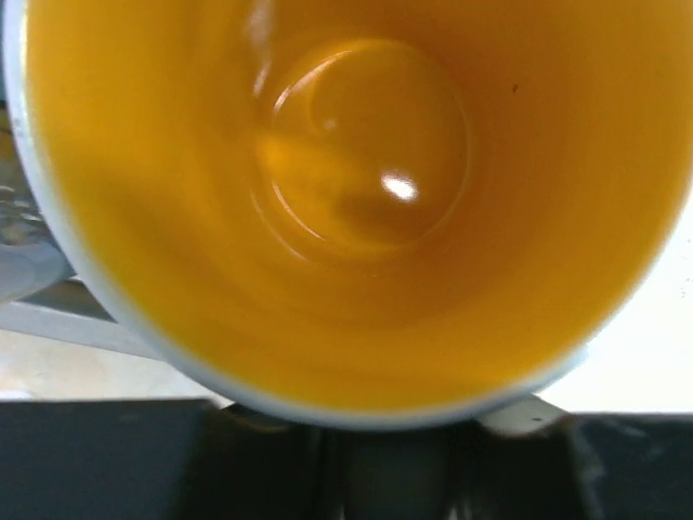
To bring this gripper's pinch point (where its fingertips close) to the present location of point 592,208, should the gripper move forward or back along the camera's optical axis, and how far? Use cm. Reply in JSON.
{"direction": "back", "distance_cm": 6.4}

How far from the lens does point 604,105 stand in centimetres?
8.3

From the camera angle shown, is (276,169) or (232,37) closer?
(232,37)

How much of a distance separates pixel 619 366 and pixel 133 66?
0.671 feet

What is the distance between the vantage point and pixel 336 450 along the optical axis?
0.255 ft

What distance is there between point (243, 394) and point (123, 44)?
0.064 metres

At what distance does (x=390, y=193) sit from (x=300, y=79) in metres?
0.048

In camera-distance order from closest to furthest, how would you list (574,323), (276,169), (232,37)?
(574,323) < (232,37) < (276,169)

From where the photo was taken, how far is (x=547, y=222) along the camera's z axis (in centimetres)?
10.0

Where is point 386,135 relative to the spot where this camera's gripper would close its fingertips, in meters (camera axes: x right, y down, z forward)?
(-0.001, -0.063, 0.015)

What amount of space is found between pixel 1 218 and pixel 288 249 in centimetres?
7.7

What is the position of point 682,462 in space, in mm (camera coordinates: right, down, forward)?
(23, 14, 29)

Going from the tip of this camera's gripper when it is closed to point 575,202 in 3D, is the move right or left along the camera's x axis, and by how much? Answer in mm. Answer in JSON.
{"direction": "right", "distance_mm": 31}

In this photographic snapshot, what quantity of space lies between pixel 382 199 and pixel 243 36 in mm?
68

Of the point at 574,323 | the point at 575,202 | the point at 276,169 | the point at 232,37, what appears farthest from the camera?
the point at 276,169

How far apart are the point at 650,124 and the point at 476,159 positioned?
8.5cm

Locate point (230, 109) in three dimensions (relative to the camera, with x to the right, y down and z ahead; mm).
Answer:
(-31, -40, 129)

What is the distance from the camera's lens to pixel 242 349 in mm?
74

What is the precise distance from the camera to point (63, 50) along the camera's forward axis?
0.239 feet

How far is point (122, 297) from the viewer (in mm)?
67

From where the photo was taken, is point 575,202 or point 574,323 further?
point 575,202

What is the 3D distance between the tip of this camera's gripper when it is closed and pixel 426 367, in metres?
0.073

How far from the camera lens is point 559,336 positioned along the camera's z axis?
0.067 m

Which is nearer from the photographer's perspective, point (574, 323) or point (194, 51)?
point (574, 323)

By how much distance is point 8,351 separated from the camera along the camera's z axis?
19.1cm

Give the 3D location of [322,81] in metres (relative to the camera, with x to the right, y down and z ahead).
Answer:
(-0.008, -0.060, 0.159)

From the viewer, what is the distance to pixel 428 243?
165 mm
